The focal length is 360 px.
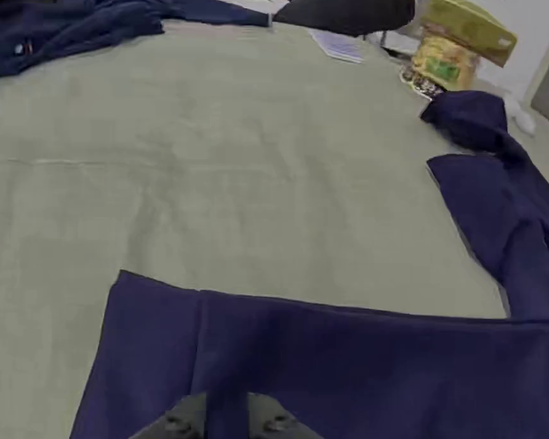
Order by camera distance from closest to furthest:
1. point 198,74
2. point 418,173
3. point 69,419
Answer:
point 69,419, point 418,173, point 198,74

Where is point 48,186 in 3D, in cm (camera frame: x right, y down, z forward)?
(-17.1, -2.8, 24.0)

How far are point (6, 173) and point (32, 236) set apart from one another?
0.274ft

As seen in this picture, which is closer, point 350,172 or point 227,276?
point 227,276

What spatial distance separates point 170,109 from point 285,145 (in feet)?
0.403

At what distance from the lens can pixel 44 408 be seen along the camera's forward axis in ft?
0.451

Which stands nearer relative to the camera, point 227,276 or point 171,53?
point 227,276

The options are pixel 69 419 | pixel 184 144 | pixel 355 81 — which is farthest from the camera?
pixel 355 81

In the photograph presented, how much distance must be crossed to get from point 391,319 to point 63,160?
27.5 centimetres

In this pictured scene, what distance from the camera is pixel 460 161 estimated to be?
1.188ft

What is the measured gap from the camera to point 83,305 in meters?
0.183

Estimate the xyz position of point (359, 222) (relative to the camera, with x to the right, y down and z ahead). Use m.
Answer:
(0.069, 0.002, 0.287)

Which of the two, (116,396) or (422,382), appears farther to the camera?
(422,382)

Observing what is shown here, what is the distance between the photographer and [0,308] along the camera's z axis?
165mm

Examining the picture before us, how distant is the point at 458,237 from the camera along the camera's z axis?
1.010 feet

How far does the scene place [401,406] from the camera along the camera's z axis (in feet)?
0.583

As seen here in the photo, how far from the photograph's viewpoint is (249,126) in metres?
0.354

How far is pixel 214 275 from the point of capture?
220mm

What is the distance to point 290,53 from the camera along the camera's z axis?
1.820 feet

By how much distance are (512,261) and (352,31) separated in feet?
2.634

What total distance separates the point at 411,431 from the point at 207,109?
1.094 ft

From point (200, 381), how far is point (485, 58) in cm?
61.3

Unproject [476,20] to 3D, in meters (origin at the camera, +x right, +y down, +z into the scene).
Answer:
(0.323, -0.313, 0.462)
